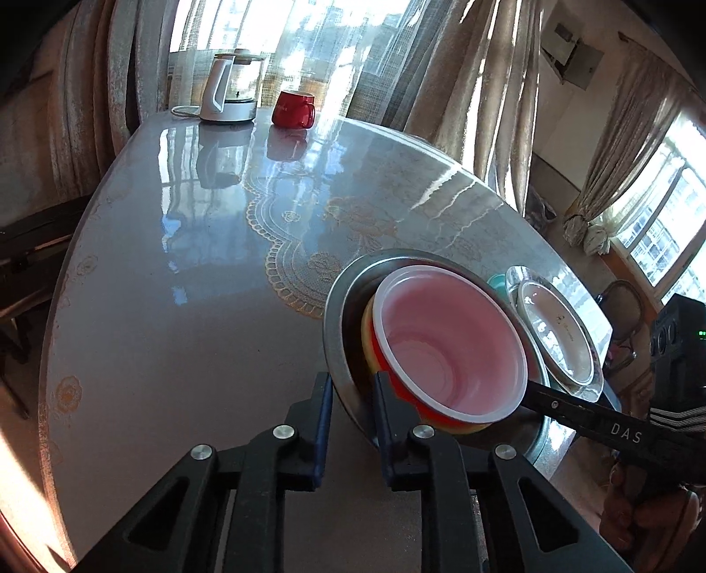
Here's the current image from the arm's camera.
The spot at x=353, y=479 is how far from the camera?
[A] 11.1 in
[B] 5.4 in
[B]
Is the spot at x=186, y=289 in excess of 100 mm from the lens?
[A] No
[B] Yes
[B]
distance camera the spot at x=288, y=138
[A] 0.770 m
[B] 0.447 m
[B]
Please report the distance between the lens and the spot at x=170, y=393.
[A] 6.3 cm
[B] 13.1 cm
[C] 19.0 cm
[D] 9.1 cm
[B]
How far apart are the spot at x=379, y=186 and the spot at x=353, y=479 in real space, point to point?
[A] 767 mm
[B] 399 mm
[B]
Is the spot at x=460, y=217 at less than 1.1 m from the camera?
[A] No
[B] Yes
[B]
